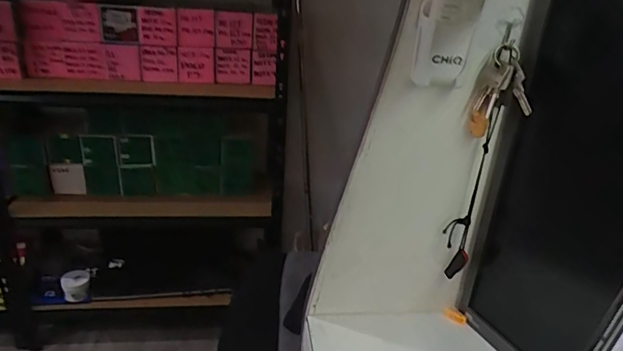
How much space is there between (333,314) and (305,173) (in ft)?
2.737

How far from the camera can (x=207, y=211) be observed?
135.6 cm

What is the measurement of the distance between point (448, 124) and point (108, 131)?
1113mm

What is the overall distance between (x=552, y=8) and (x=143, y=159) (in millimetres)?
1205

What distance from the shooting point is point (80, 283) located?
1.478 metres

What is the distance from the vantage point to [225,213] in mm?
1359

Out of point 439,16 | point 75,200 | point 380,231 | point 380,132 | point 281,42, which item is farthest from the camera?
point 75,200

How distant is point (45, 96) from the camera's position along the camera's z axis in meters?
1.279

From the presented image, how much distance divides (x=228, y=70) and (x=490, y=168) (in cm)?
100.0

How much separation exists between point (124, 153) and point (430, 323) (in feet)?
3.602

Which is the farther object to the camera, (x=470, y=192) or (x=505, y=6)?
(x=470, y=192)

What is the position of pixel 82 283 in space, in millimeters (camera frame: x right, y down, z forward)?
(-701, 331, 1471)

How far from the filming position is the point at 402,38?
0.469 meters

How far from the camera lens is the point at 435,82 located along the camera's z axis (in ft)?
1.563

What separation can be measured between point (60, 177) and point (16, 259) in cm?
27.7

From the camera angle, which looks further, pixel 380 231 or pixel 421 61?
pixel 380 231

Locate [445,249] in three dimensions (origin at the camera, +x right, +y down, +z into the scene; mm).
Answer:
(161, 89, 578)

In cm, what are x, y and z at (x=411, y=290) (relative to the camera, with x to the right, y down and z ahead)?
(12.5, 14.4, 59.8)

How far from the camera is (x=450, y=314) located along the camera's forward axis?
616 mm

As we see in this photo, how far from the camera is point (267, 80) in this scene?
58.89 inches

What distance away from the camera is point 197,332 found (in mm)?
1523

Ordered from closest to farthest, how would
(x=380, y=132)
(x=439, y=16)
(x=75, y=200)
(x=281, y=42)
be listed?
1. (x=439, y=16)
2. (x=380, y=132)
3. (x=281, y=42)
4. (x=75, y=200)

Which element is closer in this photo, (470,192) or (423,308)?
(470,192)
